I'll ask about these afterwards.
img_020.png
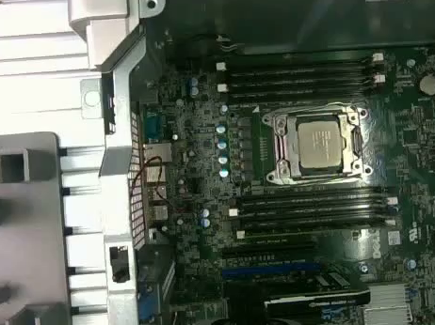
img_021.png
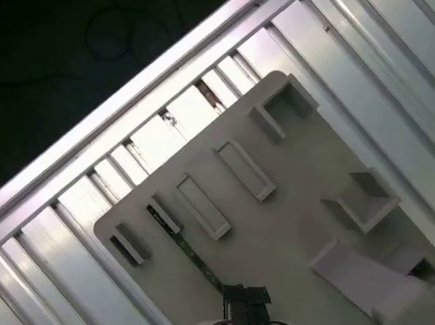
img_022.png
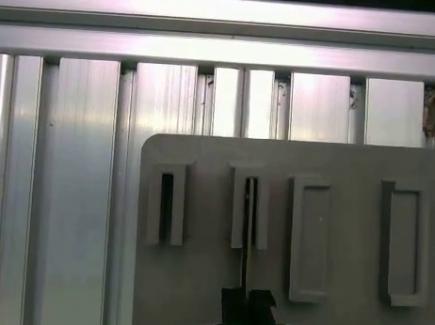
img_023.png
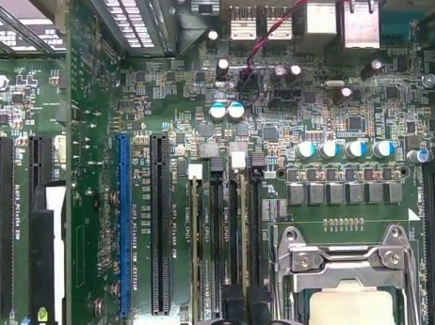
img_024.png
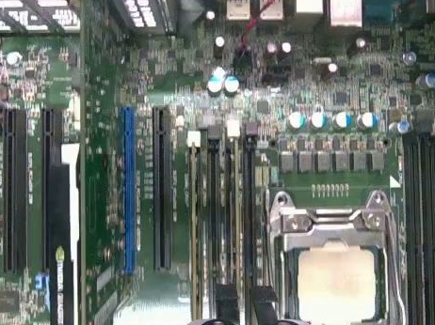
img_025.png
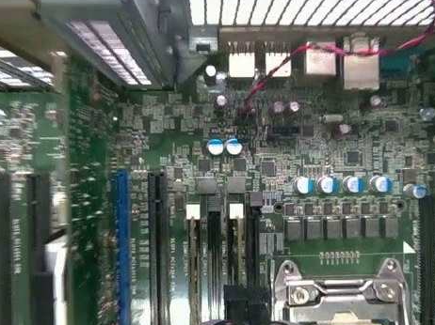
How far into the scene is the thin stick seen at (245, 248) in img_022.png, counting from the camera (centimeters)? 16.6 cm
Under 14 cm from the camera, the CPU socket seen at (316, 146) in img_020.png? No
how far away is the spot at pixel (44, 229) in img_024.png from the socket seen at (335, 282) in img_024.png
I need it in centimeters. 16.4 cm
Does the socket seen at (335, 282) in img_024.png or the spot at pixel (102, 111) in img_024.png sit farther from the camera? The socket seen at (335, 282) in img_024.png
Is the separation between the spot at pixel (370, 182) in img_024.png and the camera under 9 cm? No
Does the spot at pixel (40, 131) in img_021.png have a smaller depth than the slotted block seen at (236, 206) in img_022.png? No
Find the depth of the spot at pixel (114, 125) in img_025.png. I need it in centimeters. 18.3 cm
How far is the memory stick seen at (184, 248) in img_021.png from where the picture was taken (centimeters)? 30.1 cm
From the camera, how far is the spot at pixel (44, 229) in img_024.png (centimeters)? 20.6 cm
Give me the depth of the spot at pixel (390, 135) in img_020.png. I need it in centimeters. 35.9 cm
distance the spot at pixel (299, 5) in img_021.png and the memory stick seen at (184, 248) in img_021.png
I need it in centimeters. 23.1 cm
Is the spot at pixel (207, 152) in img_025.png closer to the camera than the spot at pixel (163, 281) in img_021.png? Yes
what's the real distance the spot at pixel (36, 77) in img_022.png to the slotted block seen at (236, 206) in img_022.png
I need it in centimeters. 12.2 cm
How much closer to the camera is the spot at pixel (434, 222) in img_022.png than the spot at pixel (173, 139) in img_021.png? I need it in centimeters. 13.5 cm
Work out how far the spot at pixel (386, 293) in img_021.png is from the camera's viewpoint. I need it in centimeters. 18.6 cm
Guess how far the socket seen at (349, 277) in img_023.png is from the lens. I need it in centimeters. 18.8 cm
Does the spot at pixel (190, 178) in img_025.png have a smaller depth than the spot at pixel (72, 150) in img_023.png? No
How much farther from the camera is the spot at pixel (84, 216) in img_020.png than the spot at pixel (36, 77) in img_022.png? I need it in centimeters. 18.2 cm
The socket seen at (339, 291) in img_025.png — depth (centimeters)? 19.5 cm
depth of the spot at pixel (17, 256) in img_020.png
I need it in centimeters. 36.5 cm
